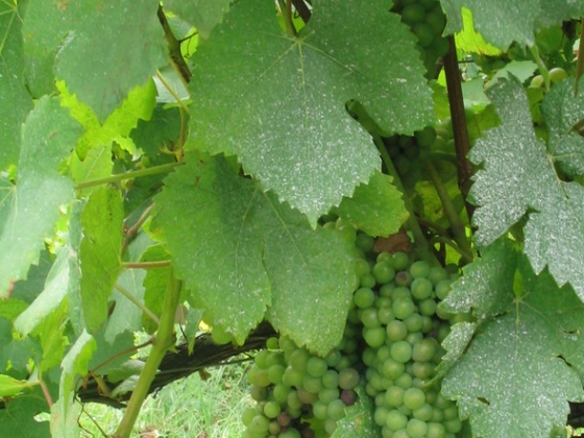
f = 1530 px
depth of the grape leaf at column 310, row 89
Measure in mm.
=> 824 mm
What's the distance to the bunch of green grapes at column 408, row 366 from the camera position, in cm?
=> 89.4 cm
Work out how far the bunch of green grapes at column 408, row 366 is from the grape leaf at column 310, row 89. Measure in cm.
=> 17.9 cm
